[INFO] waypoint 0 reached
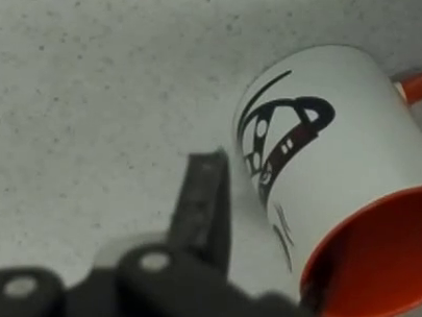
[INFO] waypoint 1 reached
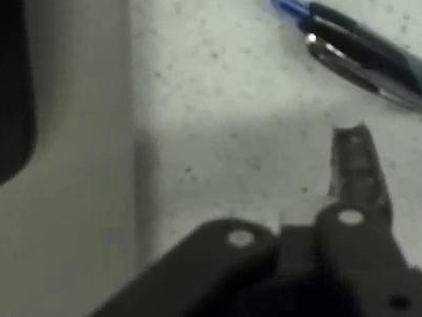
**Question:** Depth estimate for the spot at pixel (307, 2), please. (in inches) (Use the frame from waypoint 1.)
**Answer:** Depth: 7.6 in.

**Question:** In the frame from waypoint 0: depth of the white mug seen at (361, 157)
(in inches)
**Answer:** Depth: 11.8 in.

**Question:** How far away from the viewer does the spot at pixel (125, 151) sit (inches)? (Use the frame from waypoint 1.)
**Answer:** 7.9 in.

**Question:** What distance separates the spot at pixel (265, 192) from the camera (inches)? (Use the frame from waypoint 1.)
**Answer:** 8.9 in, roughly.

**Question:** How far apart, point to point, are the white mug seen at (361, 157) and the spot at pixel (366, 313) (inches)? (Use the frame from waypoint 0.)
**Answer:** approx 3.1 in

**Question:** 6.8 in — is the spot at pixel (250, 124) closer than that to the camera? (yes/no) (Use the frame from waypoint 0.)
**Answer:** no

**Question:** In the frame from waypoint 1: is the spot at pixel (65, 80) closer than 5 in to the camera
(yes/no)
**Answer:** no

